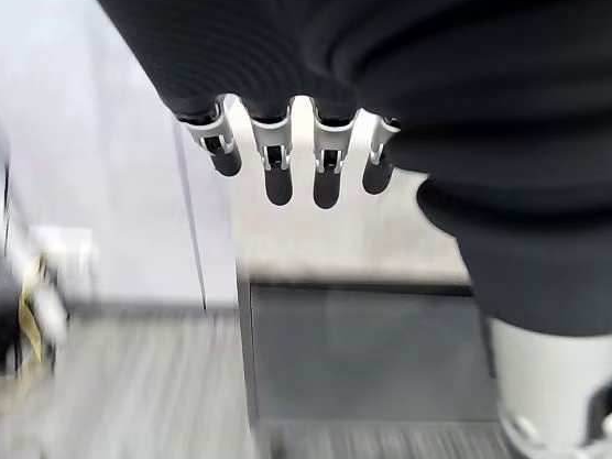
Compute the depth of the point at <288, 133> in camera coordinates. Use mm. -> 141 millimetres
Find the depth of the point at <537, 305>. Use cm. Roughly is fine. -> 7 centimetres
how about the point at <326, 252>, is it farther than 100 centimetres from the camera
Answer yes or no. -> no
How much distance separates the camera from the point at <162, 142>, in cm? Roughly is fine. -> 82 centimetres
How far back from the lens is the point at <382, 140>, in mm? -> 115 millimetres
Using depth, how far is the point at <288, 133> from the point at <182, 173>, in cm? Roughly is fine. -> 78 centimetres
